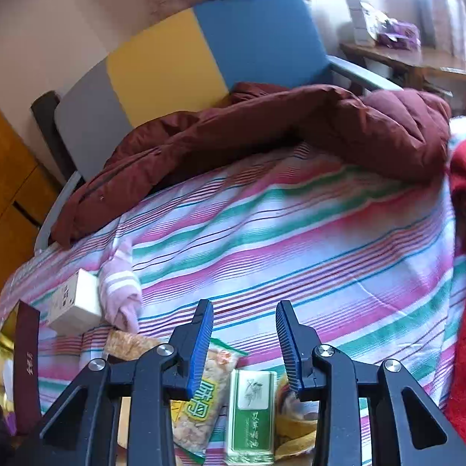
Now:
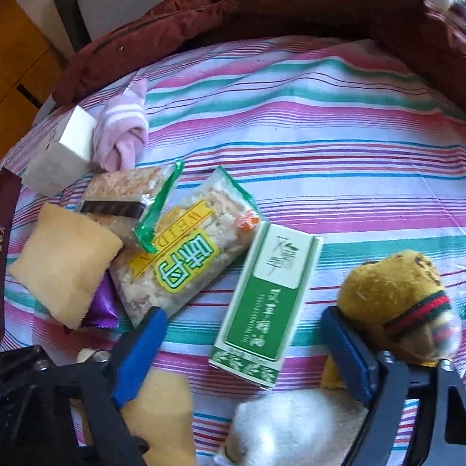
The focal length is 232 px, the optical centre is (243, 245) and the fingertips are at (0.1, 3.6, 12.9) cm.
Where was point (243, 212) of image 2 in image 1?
[218, 353]
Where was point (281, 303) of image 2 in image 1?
[261, 419]
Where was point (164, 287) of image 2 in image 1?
[197, 420]
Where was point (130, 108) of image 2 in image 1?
[124, 276]
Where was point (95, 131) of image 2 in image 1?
[100, 292]
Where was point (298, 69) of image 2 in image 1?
[244, 210]
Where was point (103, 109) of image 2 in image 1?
[101, 266]
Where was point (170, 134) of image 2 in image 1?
[159, 291]
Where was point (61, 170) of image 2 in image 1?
[80, 321]
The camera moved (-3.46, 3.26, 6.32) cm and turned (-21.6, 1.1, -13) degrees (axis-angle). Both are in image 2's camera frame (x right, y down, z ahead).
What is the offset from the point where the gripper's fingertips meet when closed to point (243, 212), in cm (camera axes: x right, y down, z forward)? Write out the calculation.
In image 1: (218, 353)
Lens distortion: too large to triangulate
Depth ≈ 12.2 cm
Right of the camera = (x - centre x) × depth / focal length = (243 - 243) × 12.2 / 232 = 0.0 cm
Down from the camera = (y - centre y) × depth / focal length = (212 - 245) × 12.2 / 232 = -1.7 cm
Offset = (right, down, depth) - fingertips = (0.0, -1.7, 12.2) - (0.1, 3.6, 12.9) = (-0.1, -5.3, -0.7) cm
If I closed now, would that point be between the fingertips? no
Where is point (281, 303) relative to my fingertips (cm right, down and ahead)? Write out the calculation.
In image 1: (261, 419)
Lens distortion: too large to triangulate
Depth ≈ 9.3 cm
Right of the camera = (x - centre x) × depth / focal length = (281 - 243) × 9.3 / 232 = 1.5 cm
Down from the camera = (y - centre y) × depth / focal length = (303 - 245) × 9.3 / 232 = 2.3 cm
Offset = (right, down, depth) - fingertips = (1.5, 2.3, 9.3) - (0.1, 3.6, 12.9) = (1.4, -1.3, -3.6) cm
If I closed now, would that point be between the fingertips? no
